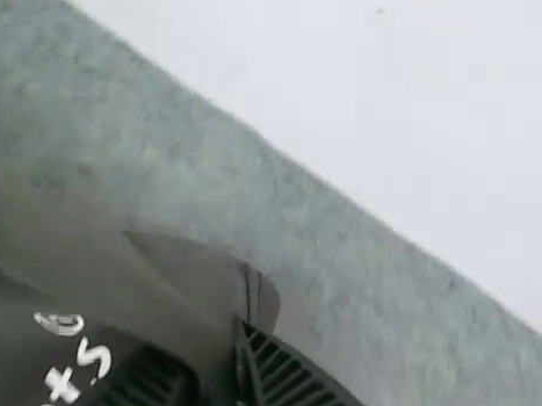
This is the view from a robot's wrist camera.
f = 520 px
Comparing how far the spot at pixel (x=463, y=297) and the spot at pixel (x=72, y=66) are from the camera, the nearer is the spot at pixel (x=72, y=66).
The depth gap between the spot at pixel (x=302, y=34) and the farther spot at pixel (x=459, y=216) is 2.2 in.
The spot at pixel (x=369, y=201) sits 15.3 in from the camera.
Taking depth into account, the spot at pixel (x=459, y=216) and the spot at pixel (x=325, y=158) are 3.9 in apart.
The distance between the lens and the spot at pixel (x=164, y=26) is 13.3 in.
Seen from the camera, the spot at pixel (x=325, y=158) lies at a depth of 14.7 in.
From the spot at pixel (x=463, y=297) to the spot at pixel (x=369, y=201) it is 4.4 in.
